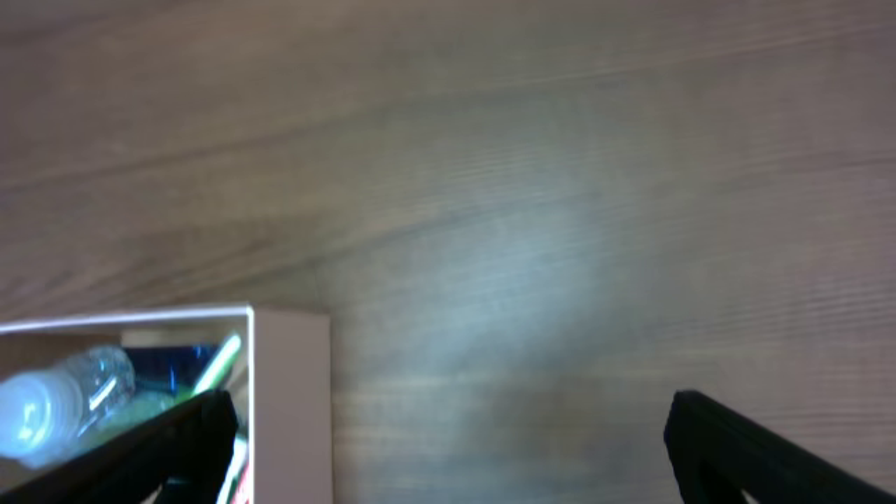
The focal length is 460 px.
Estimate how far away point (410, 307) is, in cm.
33.9
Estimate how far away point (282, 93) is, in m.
0.39
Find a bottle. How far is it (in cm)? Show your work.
Location: (60, 398)
Edge pixels: (51, 367), (78, 444)
Span in the image = √((78 - 51)² + (444 - 367)²) = 82 px
True span ≈ 4.4 cm
Distance = focal length × true span / span in the image = 460 × 4.4 / 82 = 24.7 cm
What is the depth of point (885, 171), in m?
0.30
